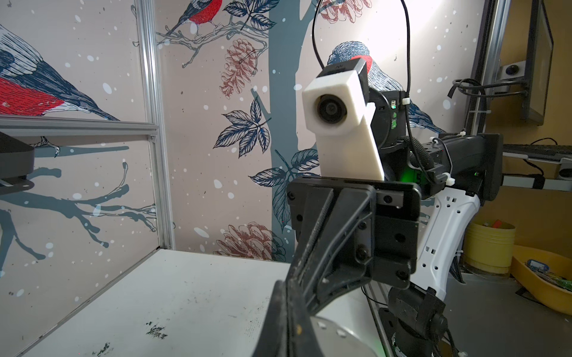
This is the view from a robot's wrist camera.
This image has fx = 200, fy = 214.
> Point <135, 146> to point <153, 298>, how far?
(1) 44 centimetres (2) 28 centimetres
(1) 44 centimetres
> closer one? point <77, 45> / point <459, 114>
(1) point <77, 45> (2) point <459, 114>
(1) point <77, 45>
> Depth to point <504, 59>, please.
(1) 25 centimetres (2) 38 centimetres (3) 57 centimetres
(3) 57 centimetres
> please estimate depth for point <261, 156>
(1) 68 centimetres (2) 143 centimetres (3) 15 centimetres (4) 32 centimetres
(1) 68 centimetres
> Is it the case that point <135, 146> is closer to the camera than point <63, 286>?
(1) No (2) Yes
(1) No
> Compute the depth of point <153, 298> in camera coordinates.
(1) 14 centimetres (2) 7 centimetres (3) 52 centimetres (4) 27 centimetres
(3) 52 centimetres
